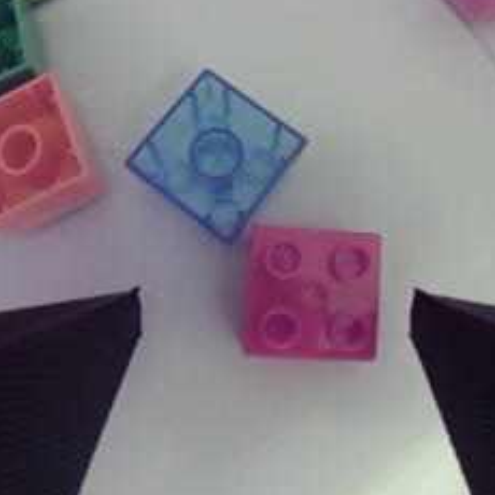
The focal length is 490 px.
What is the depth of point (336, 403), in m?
0.123
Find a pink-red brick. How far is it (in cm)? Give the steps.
Pixel: (313, 289)
Opposite edges: (246, 290), (377, 297)
Span in pixels = √((377 − 246)² + (297 − 290)²) = 131 px
True span ≈ 3.1 cm
Depth = focal length × true span ÷ span in pixels = 490 × 3.1 ÷ 131 = 11.6 cm
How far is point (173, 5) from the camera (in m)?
0.148
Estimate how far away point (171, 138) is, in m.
0.114
